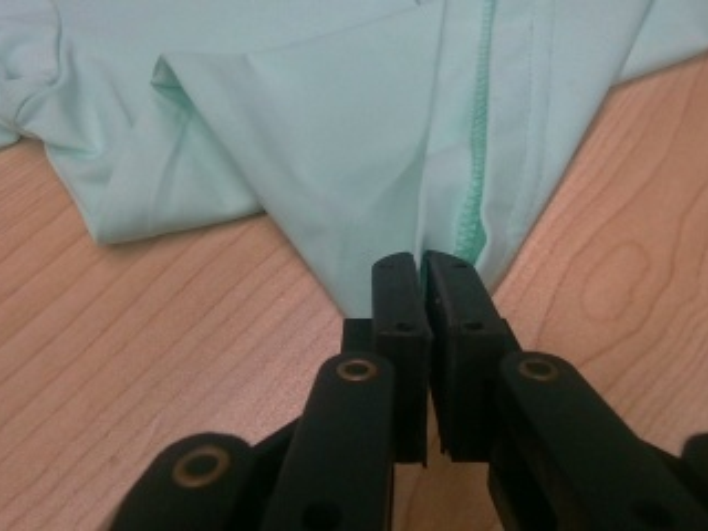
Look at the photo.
Operator: Let me know how far beyond the spot at column 399, row 392 the spot at column 89, row 125 sits along the viewing direction. Reply in plain English.
Robot: Approximately 0.07 m.
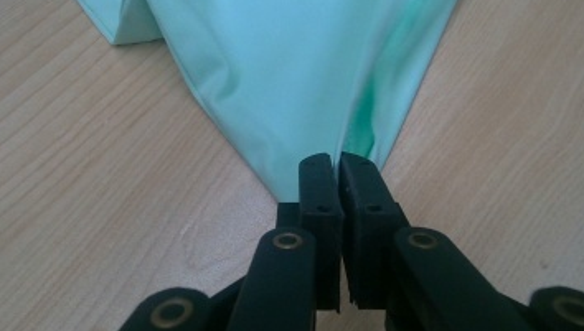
Operator: Let me know how far beyond the spot at column 167, row 277 the spot at column 91, row 124 sits along the viewing direction. Reply in plain English.
Robot: Approximately 0.02 m.
